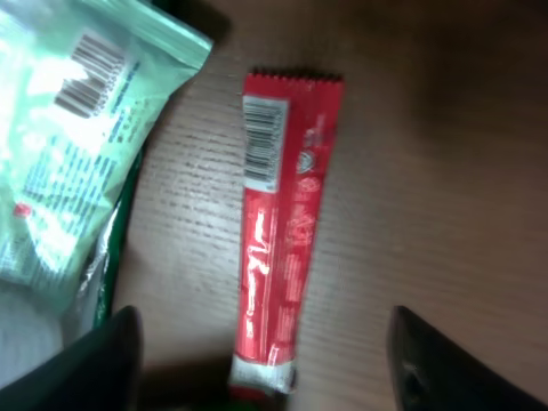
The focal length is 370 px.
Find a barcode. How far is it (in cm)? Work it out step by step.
Location: (266, 112)
Edge pixels: (265, 99), (265, 191)
Apparent size = 191 − 99 = 92 px
Physical size ≈ 3.3 cm
Distance from the camera = focal length × physical size ÷ apparent size = 370 × 3.3 ÷ 92 = 13.3 cm
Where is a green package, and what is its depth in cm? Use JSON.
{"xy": [40, 79], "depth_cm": 11.0}
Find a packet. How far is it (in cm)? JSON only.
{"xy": [291, 104], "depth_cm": 12.8}
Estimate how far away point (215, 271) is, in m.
0.168
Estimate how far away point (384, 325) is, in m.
0.165
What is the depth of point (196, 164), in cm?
14.7
